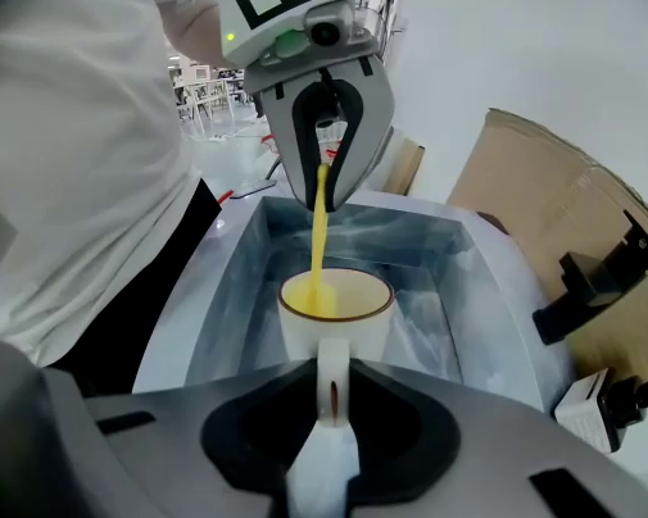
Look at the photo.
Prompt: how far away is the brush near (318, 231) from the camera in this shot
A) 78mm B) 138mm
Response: B) 138mm

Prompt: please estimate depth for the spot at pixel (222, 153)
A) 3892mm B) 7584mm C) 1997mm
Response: C) 1997mm

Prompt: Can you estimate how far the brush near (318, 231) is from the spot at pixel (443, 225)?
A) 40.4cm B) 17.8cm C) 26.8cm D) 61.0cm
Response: C) 26.8cm

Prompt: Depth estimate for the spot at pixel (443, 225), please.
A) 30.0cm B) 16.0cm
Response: A) 30.0cm

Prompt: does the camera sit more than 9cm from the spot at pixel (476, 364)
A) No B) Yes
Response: B) Yes

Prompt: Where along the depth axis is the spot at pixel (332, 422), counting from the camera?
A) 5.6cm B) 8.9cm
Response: B) 8.9cm

